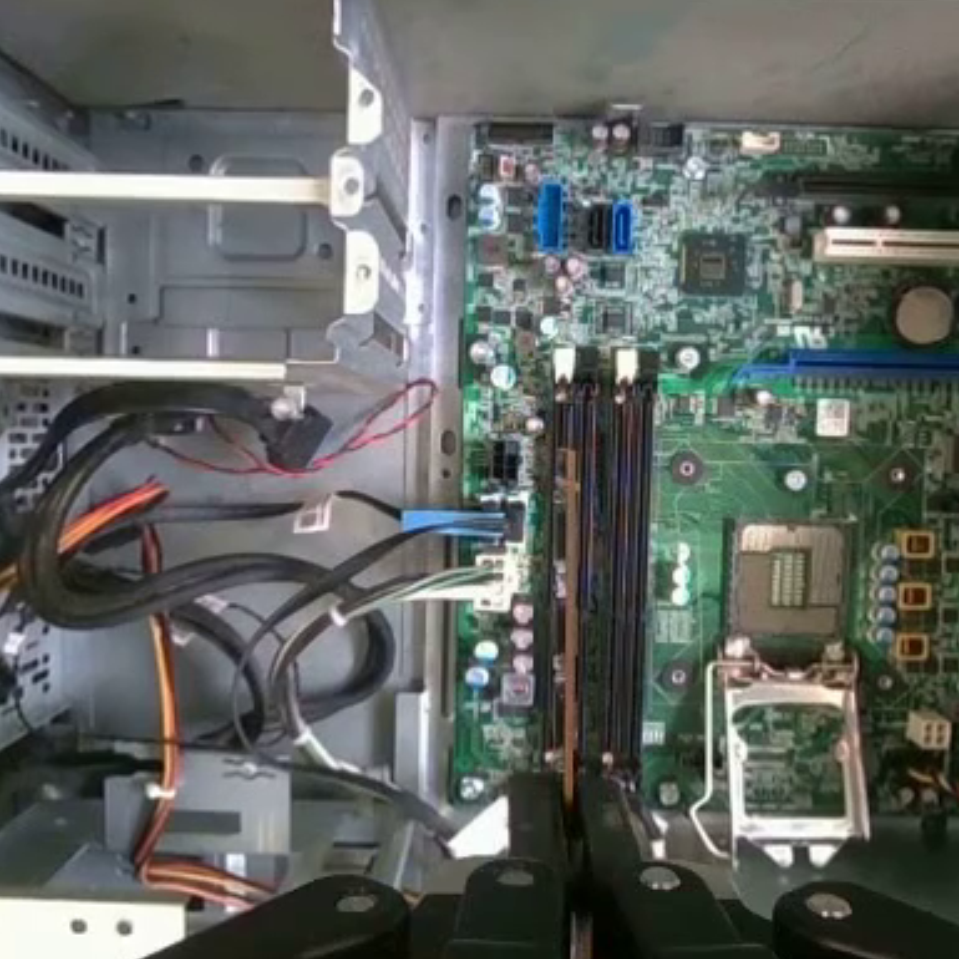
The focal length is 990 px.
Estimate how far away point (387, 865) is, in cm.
30.6
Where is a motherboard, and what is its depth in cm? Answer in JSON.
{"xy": [805, 404], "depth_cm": 34.6}
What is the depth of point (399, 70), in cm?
30.0
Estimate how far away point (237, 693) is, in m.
0.356
